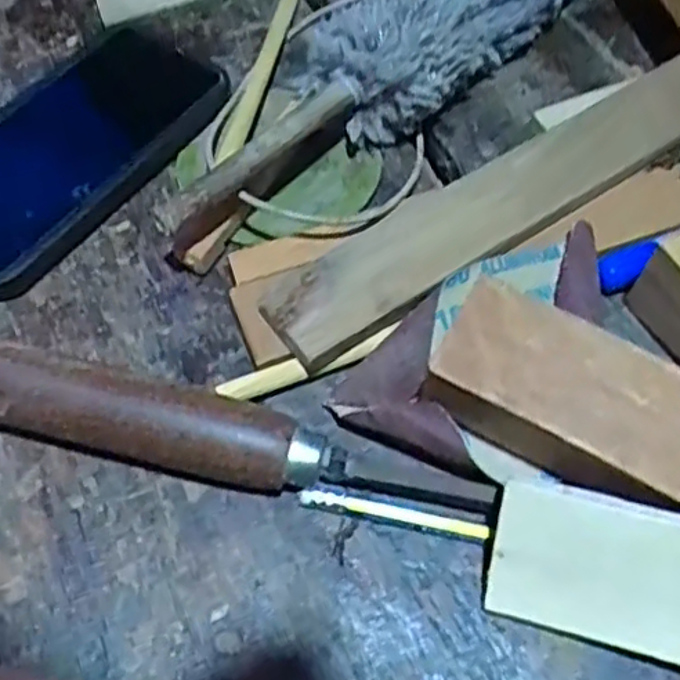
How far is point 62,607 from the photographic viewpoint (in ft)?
0.94

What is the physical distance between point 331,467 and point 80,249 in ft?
0.53

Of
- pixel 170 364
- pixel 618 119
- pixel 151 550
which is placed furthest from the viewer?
pixel 618 119

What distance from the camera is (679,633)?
267 mm

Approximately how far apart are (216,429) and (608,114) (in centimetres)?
24.5

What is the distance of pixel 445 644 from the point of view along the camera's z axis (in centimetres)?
28.6

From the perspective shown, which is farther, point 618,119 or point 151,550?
point 618,119

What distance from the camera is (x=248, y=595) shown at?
0.29m

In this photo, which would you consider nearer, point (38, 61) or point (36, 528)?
point (36, 528)

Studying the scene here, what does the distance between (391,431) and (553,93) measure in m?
0.23

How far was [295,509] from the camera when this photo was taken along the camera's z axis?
30.5cm

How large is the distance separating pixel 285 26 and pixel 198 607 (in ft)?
1.00

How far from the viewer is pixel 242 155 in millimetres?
340

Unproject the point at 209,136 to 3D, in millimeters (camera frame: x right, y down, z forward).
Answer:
(-66, -103, 394)

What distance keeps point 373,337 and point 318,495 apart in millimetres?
71

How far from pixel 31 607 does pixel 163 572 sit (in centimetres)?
4.8

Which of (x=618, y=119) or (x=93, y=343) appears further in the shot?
(x=618, y=119)

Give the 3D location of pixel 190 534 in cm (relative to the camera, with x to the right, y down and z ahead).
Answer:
(-5.7, 7.4, 30.2)

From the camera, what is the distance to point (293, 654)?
0.931 ft

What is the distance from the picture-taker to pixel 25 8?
1.422 ft

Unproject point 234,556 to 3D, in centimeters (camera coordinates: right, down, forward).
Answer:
(-4.0, 8.1, 29.9)

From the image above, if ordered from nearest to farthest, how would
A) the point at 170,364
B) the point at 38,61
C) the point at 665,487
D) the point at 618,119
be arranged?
the point at 665,487, the point at 170,364, the point at 618,119, the point at 38,61

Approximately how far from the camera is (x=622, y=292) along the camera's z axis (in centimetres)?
35.5
